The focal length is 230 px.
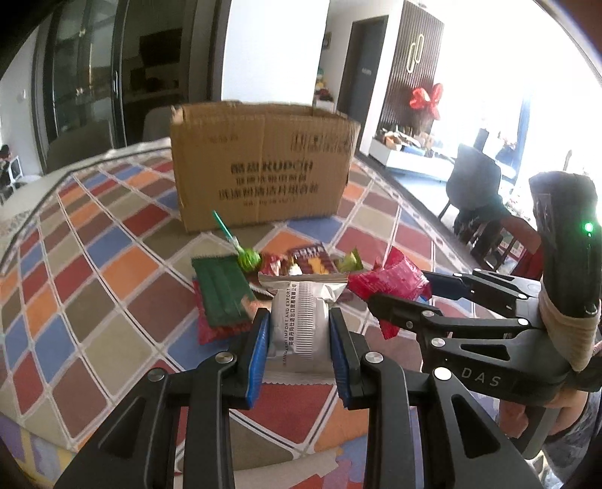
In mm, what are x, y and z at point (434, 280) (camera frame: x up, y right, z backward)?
(-20, 109, -162)

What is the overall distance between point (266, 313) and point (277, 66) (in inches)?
60.36

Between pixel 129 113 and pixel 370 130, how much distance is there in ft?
10.854

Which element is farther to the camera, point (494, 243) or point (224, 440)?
point (494, 243)

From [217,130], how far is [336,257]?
20.6 centimetres

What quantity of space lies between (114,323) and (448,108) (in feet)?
11.452

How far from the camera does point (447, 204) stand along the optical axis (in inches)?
52.67

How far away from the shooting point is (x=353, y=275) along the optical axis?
159 millimetres

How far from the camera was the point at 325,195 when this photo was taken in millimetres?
318

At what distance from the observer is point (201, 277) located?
0.208 meters

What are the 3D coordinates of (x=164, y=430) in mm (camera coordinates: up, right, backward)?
(-53, -40, -46)

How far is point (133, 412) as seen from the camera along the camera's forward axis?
4.5 cm

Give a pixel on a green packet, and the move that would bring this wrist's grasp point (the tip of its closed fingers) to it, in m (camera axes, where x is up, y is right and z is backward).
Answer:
[222, 293], offset (0.000, -0.068, -0.069)

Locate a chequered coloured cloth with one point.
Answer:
(94, 282)

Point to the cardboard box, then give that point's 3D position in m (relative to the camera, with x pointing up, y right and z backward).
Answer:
(263,166), at (0.105, -0.040, -0.255)

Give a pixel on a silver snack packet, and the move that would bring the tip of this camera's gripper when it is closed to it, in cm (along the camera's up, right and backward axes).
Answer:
[299, 320], offset (0.3, 0.1, 2.1)

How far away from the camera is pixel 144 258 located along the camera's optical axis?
0.247 m

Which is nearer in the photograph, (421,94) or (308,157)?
(308,157)

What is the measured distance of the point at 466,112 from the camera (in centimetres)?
211.8

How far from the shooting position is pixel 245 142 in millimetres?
225

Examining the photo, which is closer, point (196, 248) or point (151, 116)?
point (196, 248)
